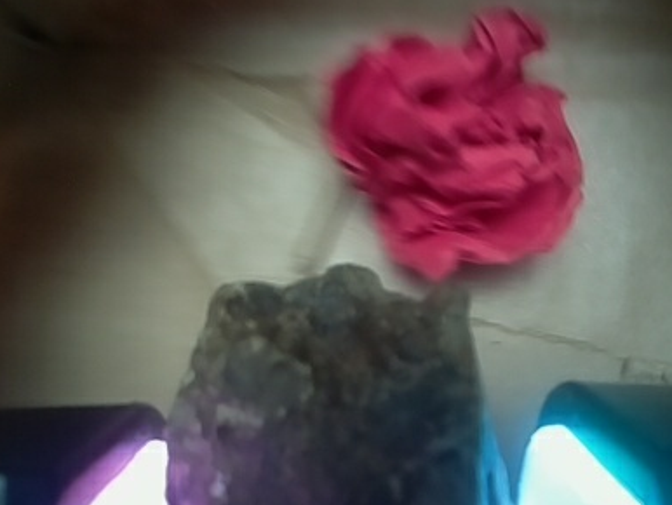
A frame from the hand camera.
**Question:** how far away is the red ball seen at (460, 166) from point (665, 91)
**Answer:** They're about 73 millimeters apart.

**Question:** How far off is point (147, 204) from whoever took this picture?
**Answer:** It's roughly 162 millimeters from the lens.

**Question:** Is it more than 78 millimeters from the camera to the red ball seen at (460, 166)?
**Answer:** yes

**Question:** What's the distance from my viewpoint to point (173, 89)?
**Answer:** Approximately 163 millimeters.

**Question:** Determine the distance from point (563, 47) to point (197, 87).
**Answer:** About 102 millimeters apart.

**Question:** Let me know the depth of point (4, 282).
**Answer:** It's roughly 164 millimeters from the lens.

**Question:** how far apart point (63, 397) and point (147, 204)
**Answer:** That's roughly 60 millimeters.

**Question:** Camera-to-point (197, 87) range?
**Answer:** I'd estimate 162 millimeters.

